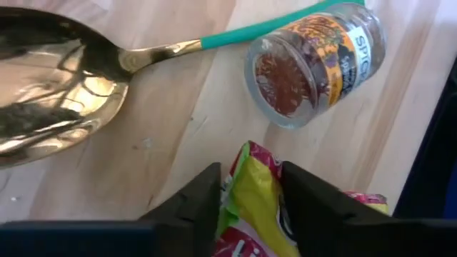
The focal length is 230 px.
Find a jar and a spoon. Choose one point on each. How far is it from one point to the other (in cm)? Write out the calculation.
Jar: pixel (313, 60), depth ≈ 8.2 cm
Spoon: pixel (67, 71), depth ≈ 7.7 cm
Offset across the image ≈ 8.4 cm
Depth offset = 8.2 − 7.7 = 0.5 cm
Distance = √(offset across the image² + depth offset²) = √(8.4² + 0.5²) = 8.4 cm
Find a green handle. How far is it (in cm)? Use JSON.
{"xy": [248, 33], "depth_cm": 10.3}
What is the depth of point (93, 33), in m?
0.08
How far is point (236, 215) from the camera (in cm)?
9.1
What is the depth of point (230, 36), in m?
0.10
